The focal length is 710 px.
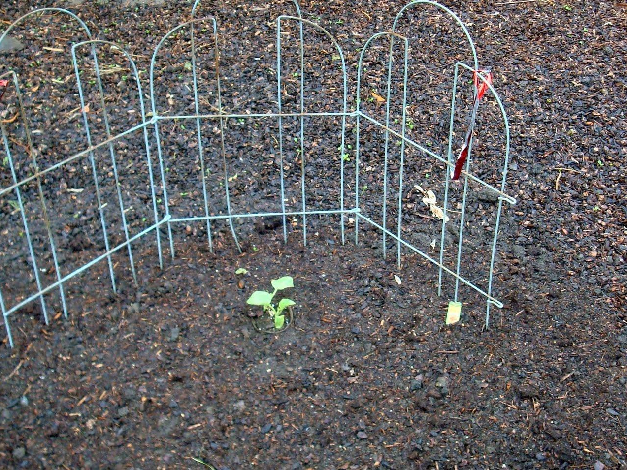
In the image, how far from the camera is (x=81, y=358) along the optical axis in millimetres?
3077

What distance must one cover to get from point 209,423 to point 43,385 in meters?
0.72

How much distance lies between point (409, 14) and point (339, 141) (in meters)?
1.64

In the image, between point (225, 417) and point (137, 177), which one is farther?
point (137, 177)

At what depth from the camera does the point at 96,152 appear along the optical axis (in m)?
4.06

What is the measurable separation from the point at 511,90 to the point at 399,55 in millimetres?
788

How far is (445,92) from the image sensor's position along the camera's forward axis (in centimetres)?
467

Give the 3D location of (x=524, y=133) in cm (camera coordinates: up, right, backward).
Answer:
(63, 131, -445)

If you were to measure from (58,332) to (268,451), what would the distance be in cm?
111

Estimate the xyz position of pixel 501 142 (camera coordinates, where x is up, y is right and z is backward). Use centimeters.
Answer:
(56, 114, -436)

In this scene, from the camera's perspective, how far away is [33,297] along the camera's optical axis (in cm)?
309

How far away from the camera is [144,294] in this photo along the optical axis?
11.0ft

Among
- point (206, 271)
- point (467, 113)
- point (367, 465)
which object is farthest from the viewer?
point (467, 113)

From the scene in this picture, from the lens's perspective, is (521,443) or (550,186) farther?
(550,186)

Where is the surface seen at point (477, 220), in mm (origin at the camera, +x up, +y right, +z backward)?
(77, 881, -3861)

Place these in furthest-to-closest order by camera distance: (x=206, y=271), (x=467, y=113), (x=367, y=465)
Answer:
(x=467, y=113)
(x=206, y=271)
(x=367, y=465)

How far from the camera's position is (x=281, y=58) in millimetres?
4747

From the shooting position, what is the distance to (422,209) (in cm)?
389

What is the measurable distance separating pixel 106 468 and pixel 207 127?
2169 millimetres

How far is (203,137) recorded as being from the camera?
165 inches

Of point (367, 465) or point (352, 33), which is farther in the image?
point (352, 33)

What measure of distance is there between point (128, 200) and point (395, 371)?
1.71 metres

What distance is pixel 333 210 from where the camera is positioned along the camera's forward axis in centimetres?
382
